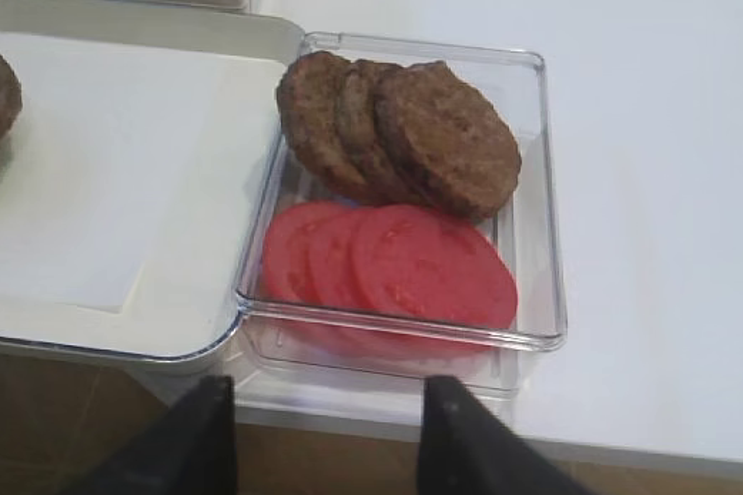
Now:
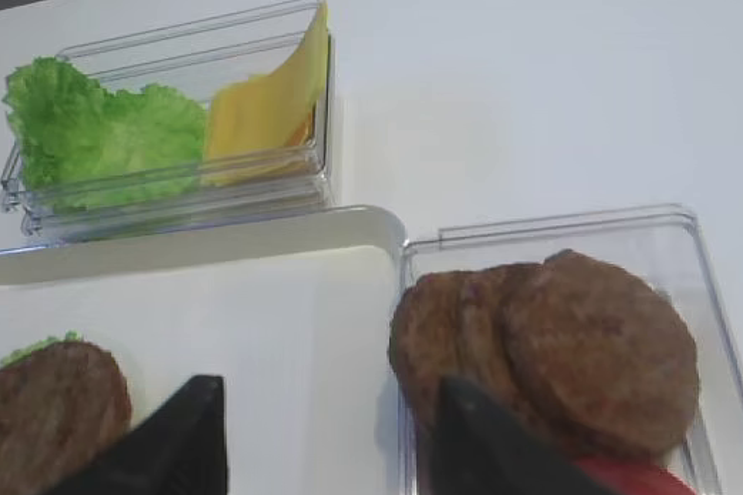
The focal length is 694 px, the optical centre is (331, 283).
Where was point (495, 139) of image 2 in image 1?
[400, 14]
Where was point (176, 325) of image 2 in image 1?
[76, 81]
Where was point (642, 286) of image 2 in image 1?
[492, 110]
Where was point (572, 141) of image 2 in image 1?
[462, 29]
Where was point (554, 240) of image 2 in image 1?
[431, 57]
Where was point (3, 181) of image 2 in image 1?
out of view
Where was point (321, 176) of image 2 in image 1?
out of view
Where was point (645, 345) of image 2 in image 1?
[483, 145]
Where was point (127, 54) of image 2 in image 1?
out of view
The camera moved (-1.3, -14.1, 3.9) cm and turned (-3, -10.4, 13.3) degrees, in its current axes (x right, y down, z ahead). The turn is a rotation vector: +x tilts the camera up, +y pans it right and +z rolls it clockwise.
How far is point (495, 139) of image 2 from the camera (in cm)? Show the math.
Same point in image 1: (400, 14)
Lens distortion: small
Without the rotation = (400, 14) rotated by (3, 10.4, -13.3) degrees = (460, -61)
Disparity in y = -61 - 139 = -200 px
Pixels from centre = -61 - 283 = -344 px
Depth = (focal length × move down - pixels from centre × move ahead) / disparity = (694 × (-14.1) - (-344) × 3.9) / (-200) = (-9785.4 - (-1341.6)) / (-200) = -8443.8 / (-200) = 42.2 cm
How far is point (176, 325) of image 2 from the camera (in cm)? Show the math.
Same point in image 1: (76, 81)
Lens distortion: small
Without the rotation = (76, 81) rotated by (3, 10.4, -13.3) degrees = (167, 101)
Disparity in y = 101 - 325 = -224 px
Pixels from centre = 101 - 283 = -182 px
Depth = (focal length × move down - pixels from centre × move ahead) / disparity = (694 × (-14.1) - (-182) × 3.9) / (-224) = (-9785.4 - (-709.8)) / (-224) = -9075.6 / (-224) = 40.5 cm
